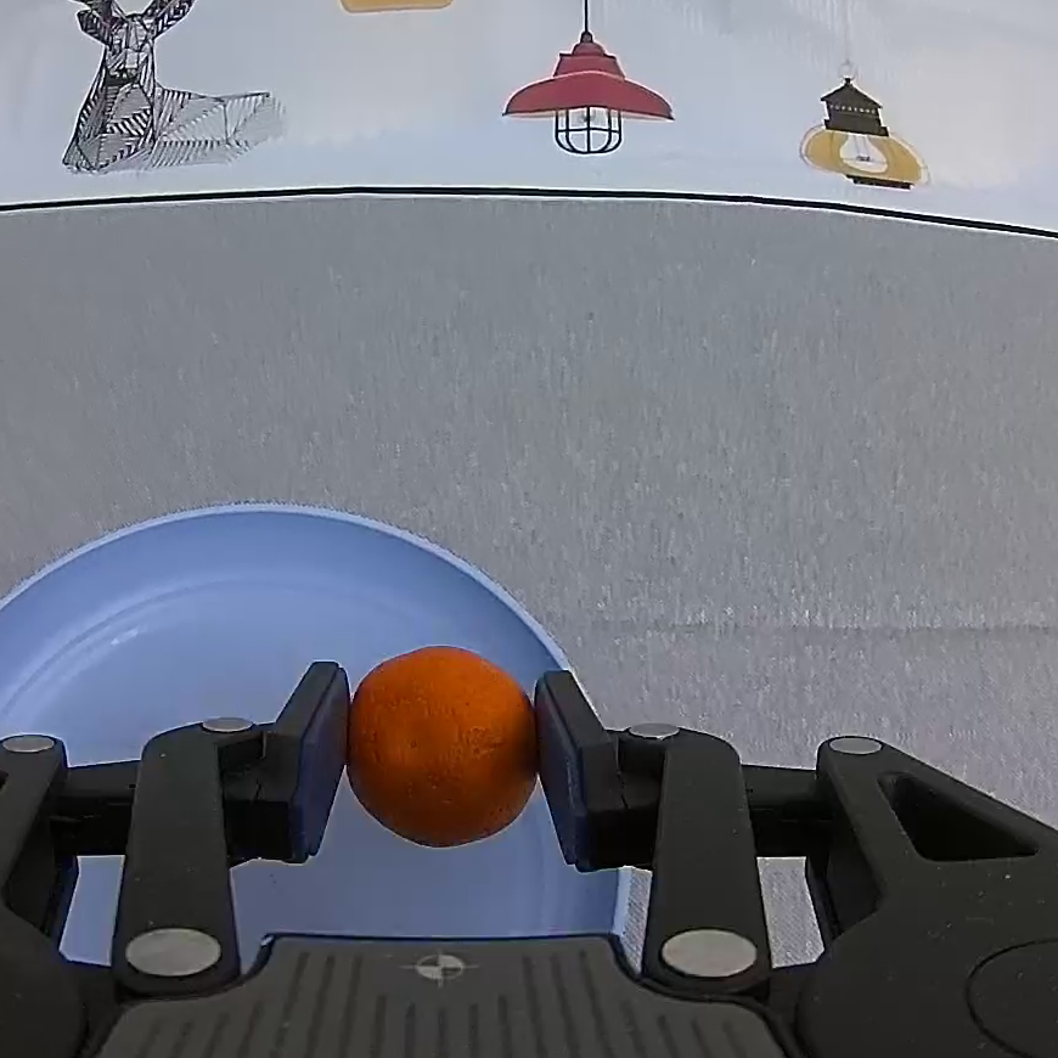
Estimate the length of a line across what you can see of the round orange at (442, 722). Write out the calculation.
True size ≈ 3.2 cm
Opposite edges: (442, 647), (442, 845)
Size in pixels = 845 - 647 = 198 px
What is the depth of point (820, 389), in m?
0.307
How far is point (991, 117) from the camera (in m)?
0.389
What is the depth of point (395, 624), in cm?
25.3
